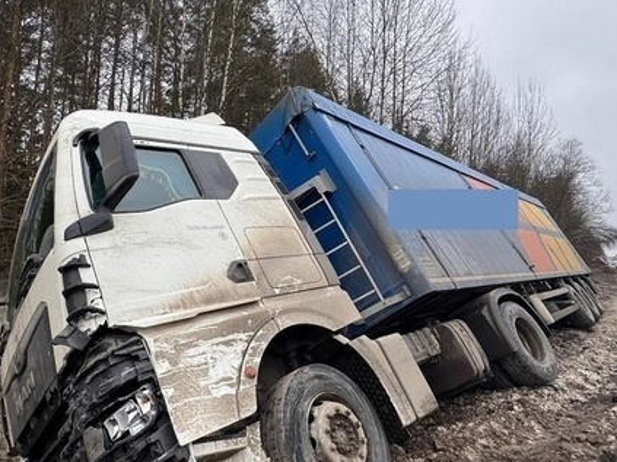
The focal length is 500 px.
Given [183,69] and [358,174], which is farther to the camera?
[183,69]

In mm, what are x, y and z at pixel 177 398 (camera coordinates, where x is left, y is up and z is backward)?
(549, -695, -2026)

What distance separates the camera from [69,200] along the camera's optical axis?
2.48 m

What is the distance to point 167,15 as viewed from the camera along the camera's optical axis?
1296 centimetres

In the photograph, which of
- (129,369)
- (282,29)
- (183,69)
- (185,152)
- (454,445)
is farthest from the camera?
(282,29)

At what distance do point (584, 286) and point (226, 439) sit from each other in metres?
12.1

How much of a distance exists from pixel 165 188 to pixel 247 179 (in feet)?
2.18

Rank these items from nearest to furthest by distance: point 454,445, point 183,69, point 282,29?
point 454,445 → point 183,69 → point 282,29

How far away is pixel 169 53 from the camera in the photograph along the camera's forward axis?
13296 millimetres

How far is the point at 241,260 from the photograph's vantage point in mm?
2755

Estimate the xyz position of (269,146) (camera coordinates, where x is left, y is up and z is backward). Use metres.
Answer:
(0.37, 0.77, -4.52)

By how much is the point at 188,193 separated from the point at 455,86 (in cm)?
2411

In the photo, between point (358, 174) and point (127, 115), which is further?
point (358, 174)

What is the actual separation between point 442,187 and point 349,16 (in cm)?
1499

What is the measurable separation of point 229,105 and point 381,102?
23.0 feet

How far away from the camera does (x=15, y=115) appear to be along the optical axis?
7.68 m

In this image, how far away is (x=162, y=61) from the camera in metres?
13.0

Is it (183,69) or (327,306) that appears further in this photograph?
(183,69)

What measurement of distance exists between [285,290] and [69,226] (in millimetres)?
1226

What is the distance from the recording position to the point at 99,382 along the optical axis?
1986 millimetres

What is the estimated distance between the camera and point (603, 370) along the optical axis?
6.39 meters

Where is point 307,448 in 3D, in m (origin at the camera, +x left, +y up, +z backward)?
(0.01, -1.03, -2.37)

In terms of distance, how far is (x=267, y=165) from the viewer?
3.60 meters
